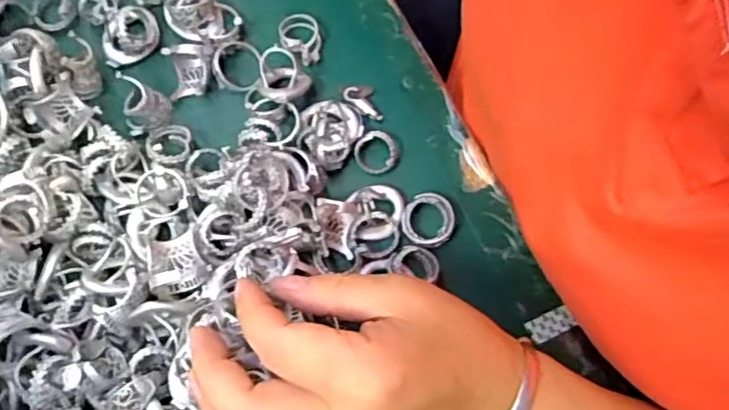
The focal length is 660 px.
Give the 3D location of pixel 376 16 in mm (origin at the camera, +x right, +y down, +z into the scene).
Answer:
(7, -110, 385)

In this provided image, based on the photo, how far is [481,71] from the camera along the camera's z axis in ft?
1.07

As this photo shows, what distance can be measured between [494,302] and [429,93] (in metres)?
0.12

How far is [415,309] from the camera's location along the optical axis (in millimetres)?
261

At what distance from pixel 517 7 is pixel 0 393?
0.29 m

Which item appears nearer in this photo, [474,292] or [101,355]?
[101,355]

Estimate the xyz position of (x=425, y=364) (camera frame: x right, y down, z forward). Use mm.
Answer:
(22, 59, 241)

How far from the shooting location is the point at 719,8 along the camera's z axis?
0.591 feet

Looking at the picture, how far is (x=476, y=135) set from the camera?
371mm

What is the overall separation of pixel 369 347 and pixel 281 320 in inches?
1.38

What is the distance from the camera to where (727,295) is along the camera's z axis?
0.22m

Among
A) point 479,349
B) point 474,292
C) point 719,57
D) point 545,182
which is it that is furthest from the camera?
point 474,292

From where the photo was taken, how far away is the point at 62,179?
13.49 inches

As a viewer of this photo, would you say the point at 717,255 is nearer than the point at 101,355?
Yes

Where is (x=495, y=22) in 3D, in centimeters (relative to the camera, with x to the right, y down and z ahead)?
(5.9, -8.2, 29.4)

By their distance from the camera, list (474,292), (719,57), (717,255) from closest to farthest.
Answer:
(719,57) → (717,255) → (474,292)

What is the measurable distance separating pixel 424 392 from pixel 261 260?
12.2 cm

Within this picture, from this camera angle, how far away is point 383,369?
0.23 m

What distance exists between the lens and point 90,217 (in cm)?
33.7

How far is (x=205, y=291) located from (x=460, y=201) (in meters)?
0.14

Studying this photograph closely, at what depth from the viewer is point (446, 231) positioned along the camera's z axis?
1.132 ft

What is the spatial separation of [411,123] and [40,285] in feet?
0.68

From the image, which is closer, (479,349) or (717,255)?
(717,255)
